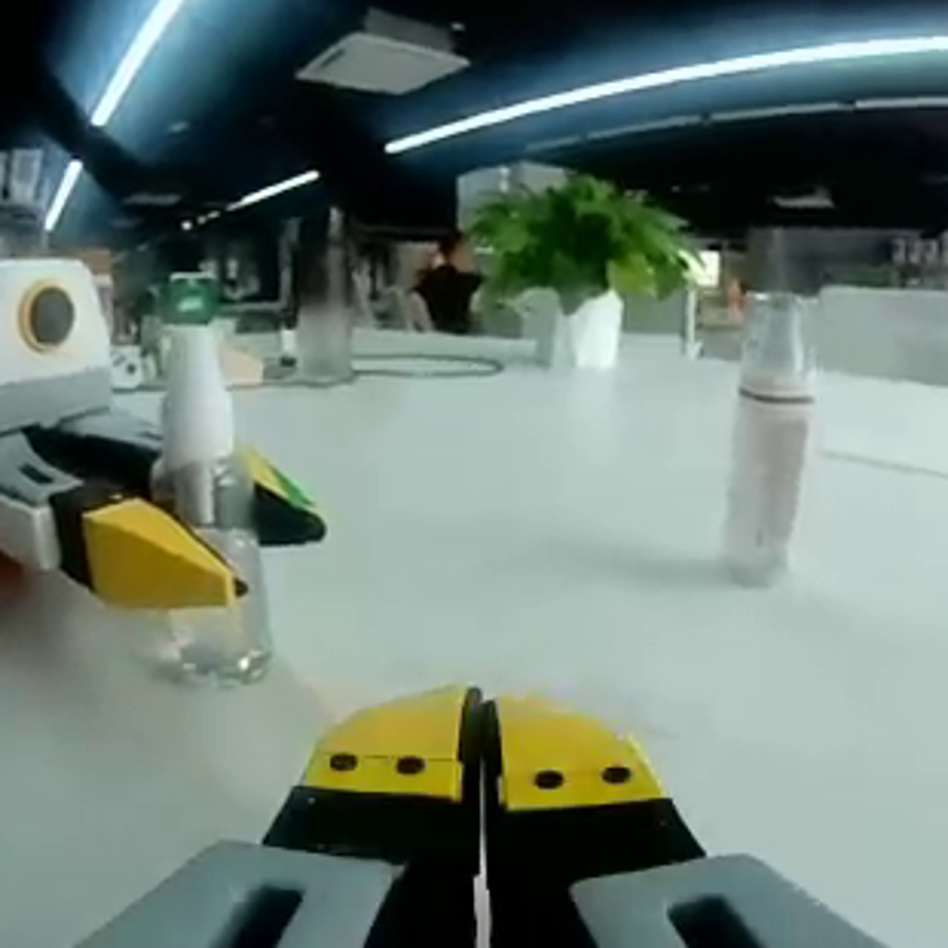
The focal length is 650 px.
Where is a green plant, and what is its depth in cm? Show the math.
Pixel: (576, 240)
Endpoints: (490, 252), (681, 226)
Apparent span = √((681 − 490)² + (252 − 226)²) = 193 px
Physical span ≈ 30.1 cm
Distance from the camera = focal length × physical span ÷ apparent span = 650 × 30.1 ÷ 193 = 101.4 cm
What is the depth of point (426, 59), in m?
3.856
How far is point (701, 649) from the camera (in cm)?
20.8
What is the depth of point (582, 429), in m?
0.587
